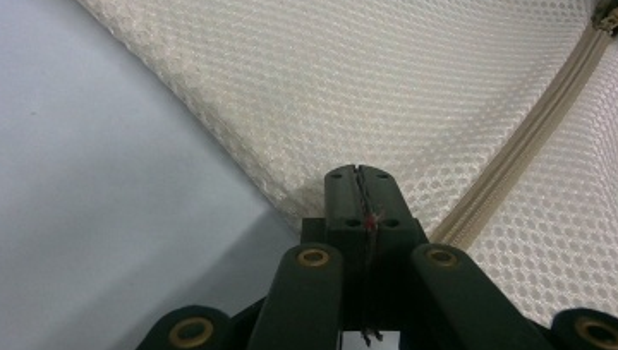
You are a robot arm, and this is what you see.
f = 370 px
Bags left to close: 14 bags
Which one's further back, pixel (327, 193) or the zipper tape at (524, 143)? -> zipper tape at (524, 143)
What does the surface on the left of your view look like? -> It is a plain, smooth, pale blue-grey surface.
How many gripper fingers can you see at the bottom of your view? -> I can see two gripper fingers.
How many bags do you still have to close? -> I still have 14 bags to close.
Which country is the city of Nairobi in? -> Nairobi is in Kenya.
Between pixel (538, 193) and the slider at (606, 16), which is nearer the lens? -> pixel (538, 193)
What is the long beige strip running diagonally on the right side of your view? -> It is a zipper.
